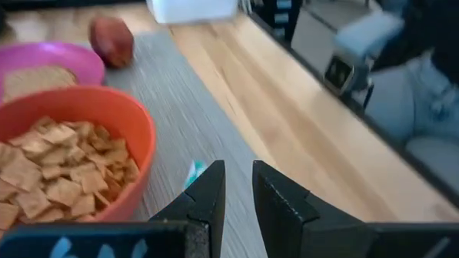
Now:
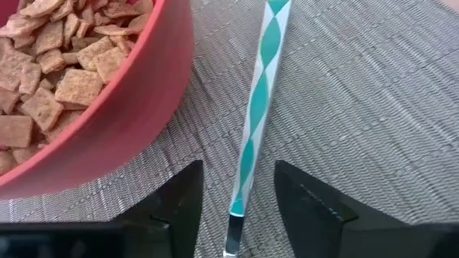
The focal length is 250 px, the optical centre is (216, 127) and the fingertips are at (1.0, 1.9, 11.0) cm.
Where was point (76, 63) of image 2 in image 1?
[67, 175]
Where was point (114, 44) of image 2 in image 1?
[97, 169]
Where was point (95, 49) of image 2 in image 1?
[84, 170]
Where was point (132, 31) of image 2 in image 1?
[110, 163]
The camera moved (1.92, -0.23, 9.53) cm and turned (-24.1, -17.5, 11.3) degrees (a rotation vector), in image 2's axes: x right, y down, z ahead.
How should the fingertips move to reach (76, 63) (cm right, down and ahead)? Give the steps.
Same point in image 1: (67, 175)
Lens distortion: small
Without the rotation = (67, 175) rotated by (24.1, 17.5, -11.3) degrees = (159, 87)
Disparity in x = 159 - 76 = 83 px
Pixels from centre = 159 - 216 = -57 px
Depth = (focal length * move right - pixels from centre * move ahead) / disparity = (250 * 1.92 - (-57) * 9.53) / 83 = (480 - (-543.21)) / 83 = 1023.21 / 83 = 12.3 cm
Right of the camera = (x - centre x) * depth / focal length = (76 - 216) * 12.3 / 250 = -6.9 cm
Down from the camera = (y - centre y) * depth / focal length = (63 - 127) * 12.3 / 250 = -3.1 cm
Offset = (right, down, depth) - fingertips = (-6.9, -3.1, 12.3) - (1.0, 1.9, 11.0) = (-7.9, -5.0, 1.3) cm
Is that point where the fingertips would close? no
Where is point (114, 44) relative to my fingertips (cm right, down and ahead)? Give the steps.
Same point in image 1: (97, 169)
Lens distortion: small
Without the rotation = (97, 169) rotated by (24.1, 17.5, -11.3) degrees = (181, 77)
Disparity in x = 181 - 114 = 67 px
Pixels from centre = 181 - 216 = -35 px
Depth = (focal length * move right - pixels from centre * move ahead) / disparity = (250 * 1.92 - (-35) * 9.53) / 67 = (480 - (-333.55)) / 67 = 813.55 / 67 = 12.1 cm
Right of the camera = (x - centre x) * depth / focal length = (114 - 216) * 12.1 / 250 = -4.9 cm
Down from the camera = (y - centre y) * depth / focal length = (44 - 127) * 12.1 / 250 = -4.0 cm
Offset = (right, down, depth) - fingertips = (-4.9, -4.0, 12.1) - (1.0, 1.9, 11.0) = (-5.9, -5.9, 1.1) cm
Is that point where the fingertips would close? no
